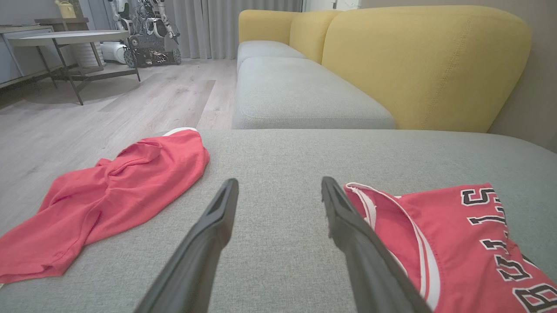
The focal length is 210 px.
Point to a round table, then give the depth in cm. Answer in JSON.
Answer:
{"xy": [65, 39], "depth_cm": 135.1}

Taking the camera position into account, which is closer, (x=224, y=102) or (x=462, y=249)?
(x=462, y=249)

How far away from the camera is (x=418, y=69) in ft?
2.248

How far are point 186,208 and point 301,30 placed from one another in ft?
7.445

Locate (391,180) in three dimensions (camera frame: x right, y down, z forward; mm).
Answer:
(181, 24, 339)

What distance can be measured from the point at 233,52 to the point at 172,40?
3.017 feet

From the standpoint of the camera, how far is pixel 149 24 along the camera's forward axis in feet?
8.936

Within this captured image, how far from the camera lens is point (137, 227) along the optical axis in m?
0.257

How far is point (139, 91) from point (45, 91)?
2.891 ft

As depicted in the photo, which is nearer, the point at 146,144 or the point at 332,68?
the point at 146,144

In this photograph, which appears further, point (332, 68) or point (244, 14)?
point (244, 14)

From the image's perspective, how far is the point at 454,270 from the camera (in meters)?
0.201

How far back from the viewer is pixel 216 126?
1359 mm

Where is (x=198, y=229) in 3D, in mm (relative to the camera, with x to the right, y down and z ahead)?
(-29, 23, 75)

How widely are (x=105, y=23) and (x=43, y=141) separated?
2.880 metres

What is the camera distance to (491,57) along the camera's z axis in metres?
0.570

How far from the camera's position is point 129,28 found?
2748 millimetres

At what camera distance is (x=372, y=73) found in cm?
93.7
